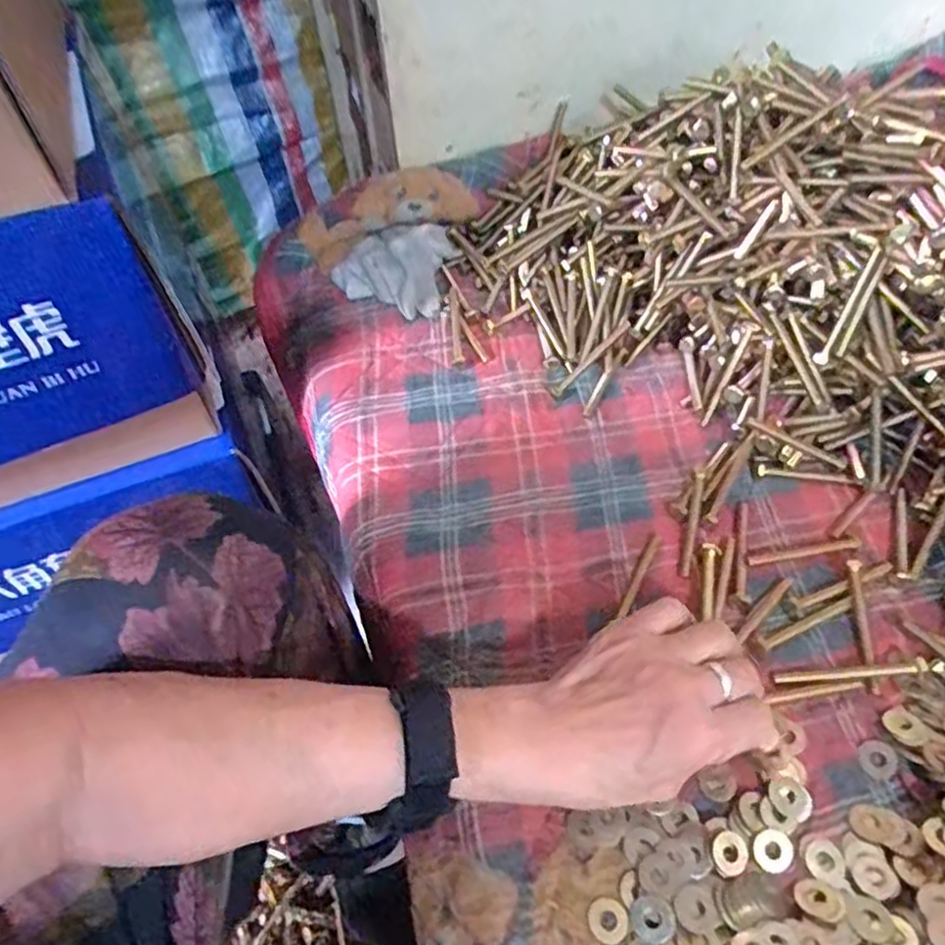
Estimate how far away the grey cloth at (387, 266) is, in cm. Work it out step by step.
Endpoints: (331, 275), (459, 252)
Physical size ≈ 11.8 cm
Size in pixels = sqrt((459 - 331)^2 + (275 - 252)^2) = 130 px
Focal length ≈ 700 px
Distance = focal length * physical size / size in pixels = 700 * 11.8 / 130 = 63.5 cm
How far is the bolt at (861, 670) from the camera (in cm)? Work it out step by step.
Endpoints: (772, 680), (930, 665)
Physical size ≈ 9.2 cm
Size in pixels = sqrt((930 - 772)^2 + (680 - 665)^2) = 159 px
Distance = focal length * physical size / size in pixels = 700 * 9.2 / 159 = 40.5 cm
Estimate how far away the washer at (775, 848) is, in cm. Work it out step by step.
Endpoints: (773, 828), (773, 874)
Physical size ≈ 2.3 cm
Size in pixels = 874 - 828 = 46 px
Distance = focal length * physical size / size in pixels = 700 * 2.3 / 46 = 35.0 cm
